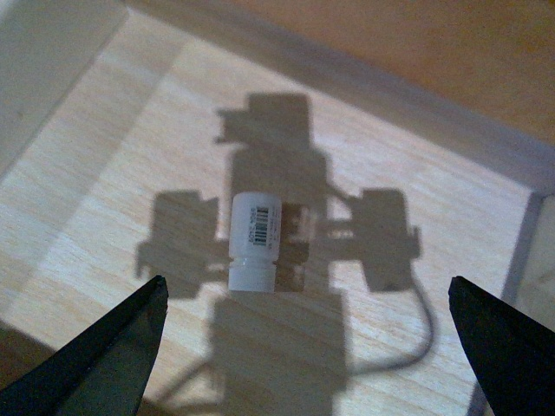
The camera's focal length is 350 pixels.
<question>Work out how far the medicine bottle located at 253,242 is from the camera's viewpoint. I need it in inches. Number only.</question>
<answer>7.7</answer>
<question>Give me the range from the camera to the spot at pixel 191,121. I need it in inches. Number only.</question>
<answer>9.5</answer>
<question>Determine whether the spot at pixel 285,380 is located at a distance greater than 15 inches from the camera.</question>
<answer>no</answer>
